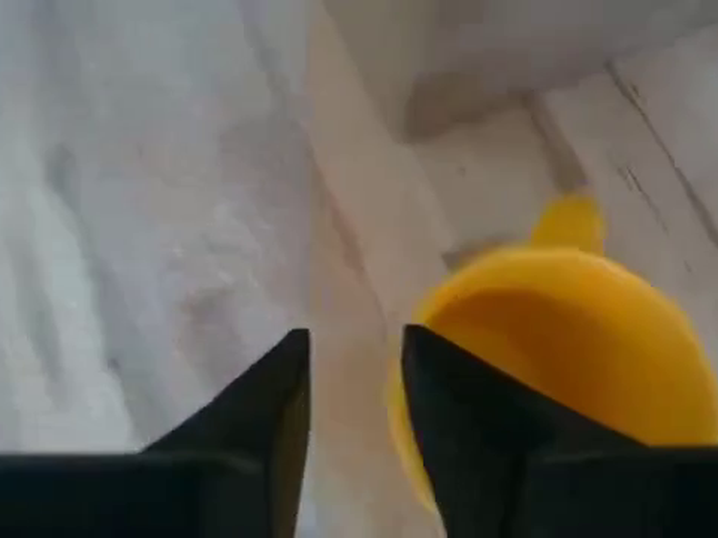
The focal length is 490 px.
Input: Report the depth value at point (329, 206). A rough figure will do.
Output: 0.24 m.
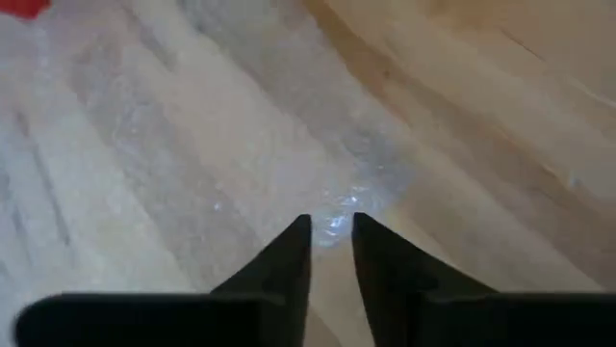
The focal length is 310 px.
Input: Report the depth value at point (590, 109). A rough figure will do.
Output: 0.12 m.
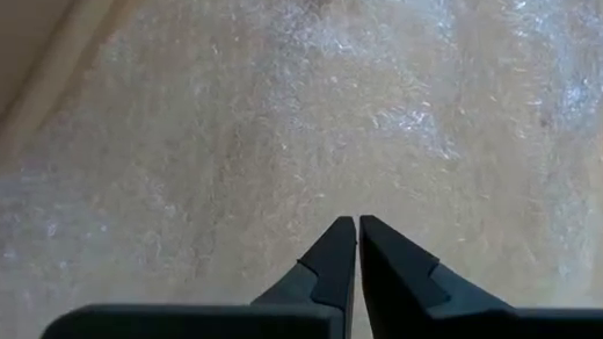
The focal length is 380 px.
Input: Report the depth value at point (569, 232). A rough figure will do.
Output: 0.19 m.
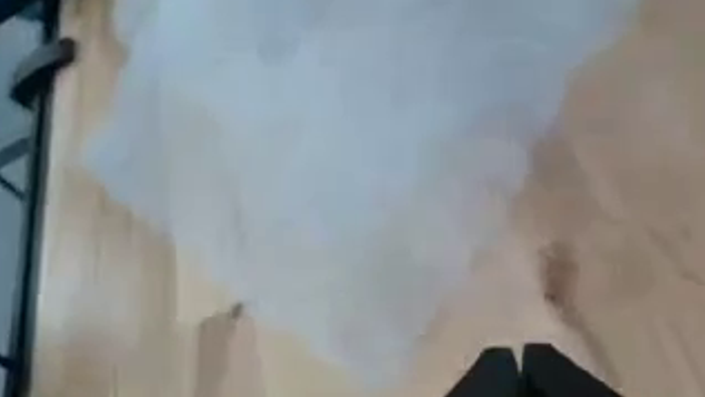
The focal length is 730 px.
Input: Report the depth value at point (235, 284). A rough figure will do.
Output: 0.37 m.
